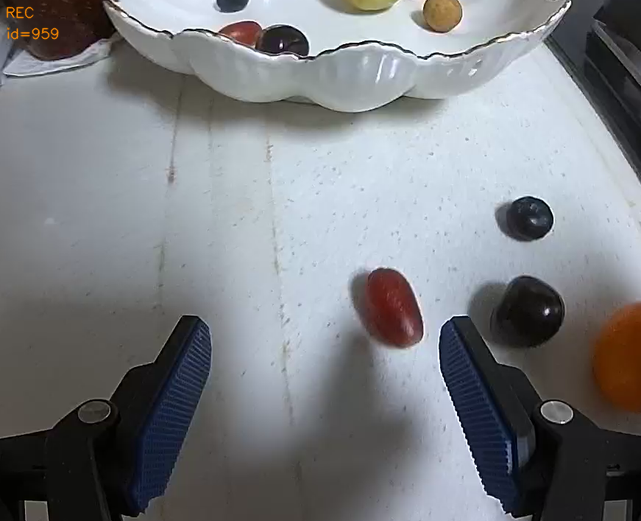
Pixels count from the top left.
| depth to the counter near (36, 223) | 7.6 inches. |
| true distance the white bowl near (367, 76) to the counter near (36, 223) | 6.8 inches. |
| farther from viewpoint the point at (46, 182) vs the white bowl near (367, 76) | The point at (46, 182). |
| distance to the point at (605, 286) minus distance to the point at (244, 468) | 1.3 inches. |
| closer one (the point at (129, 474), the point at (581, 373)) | The point at (129, 474). |
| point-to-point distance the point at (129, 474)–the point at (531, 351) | 6.0 inches. |
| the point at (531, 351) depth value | 6.5 inches. |
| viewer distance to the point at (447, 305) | 7.0 inches. |
